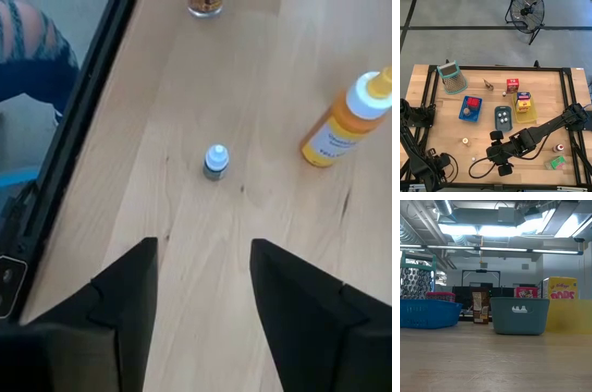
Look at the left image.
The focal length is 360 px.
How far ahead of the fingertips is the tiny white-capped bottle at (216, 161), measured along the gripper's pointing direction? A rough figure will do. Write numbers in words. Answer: Seventeen centimetres.
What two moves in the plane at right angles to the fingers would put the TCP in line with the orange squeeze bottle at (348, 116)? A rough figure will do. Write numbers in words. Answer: Eleven centimetres to the right; two centimetres up.
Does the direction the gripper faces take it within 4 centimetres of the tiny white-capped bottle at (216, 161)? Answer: Yes.
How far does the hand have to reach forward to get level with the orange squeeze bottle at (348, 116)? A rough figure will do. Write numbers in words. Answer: Fourteen centimetres.
